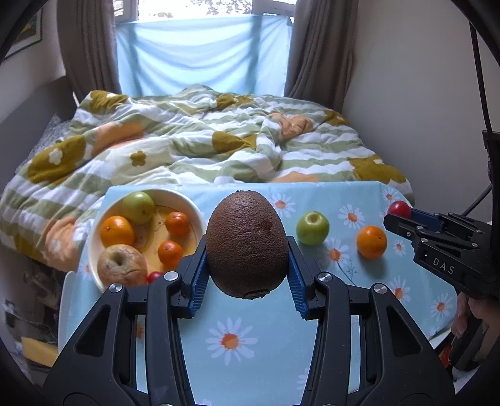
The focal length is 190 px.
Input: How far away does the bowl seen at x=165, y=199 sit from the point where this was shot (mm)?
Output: ~306 millimetres.
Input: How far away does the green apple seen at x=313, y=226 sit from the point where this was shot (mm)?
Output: ~266 millimetres.
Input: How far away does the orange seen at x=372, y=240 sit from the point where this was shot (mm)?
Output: ~255 millimetres.
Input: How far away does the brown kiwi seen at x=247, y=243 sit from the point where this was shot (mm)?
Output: ~93 millimetres.
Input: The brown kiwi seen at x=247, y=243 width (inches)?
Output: ~1.7 inches.
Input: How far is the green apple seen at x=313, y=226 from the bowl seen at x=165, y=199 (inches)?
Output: ~9.5 inches.
